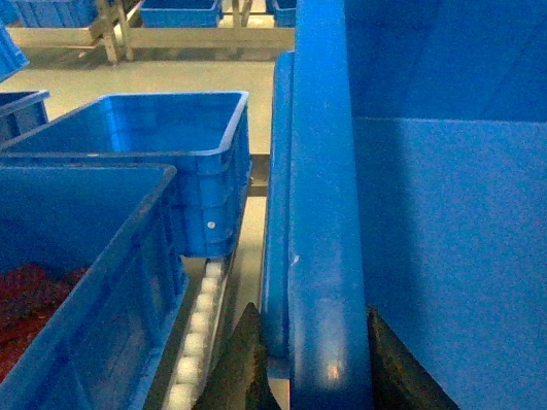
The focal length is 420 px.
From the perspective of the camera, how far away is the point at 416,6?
0.223 m

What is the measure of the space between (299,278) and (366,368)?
21mm

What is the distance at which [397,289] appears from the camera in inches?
9.99

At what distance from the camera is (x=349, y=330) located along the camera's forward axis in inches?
3.12

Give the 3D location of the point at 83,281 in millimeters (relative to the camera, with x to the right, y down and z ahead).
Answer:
(-134, 54, 291)

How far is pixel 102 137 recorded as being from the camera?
880 millimetres

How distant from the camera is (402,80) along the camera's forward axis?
0.263 meters

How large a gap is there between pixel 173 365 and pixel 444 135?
0.363 meters

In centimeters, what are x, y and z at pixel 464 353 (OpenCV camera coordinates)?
(10.8, 8.5, 23.0)

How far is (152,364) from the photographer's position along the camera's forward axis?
41.5 centimetres

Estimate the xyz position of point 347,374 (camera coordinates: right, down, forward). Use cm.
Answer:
(1.4, 3.2, 7.6)

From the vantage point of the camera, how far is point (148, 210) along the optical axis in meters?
0.395

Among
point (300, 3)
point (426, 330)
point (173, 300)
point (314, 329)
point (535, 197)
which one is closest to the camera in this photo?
point (314, 329)

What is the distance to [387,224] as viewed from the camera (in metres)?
0.284

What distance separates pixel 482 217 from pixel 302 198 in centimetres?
22.7

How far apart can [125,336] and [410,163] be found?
277mm

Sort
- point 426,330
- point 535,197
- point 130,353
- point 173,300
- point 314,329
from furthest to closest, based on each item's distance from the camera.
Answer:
point 173,300
point 130,353
point 535,197
point 426,330
point 314,329

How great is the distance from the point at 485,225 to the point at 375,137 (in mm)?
94

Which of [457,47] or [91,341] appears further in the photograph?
[91,341]

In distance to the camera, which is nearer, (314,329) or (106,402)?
(314,329)

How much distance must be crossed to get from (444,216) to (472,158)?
0.047 meters

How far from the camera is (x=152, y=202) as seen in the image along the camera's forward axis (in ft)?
1.338

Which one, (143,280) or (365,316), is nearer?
(365,316)
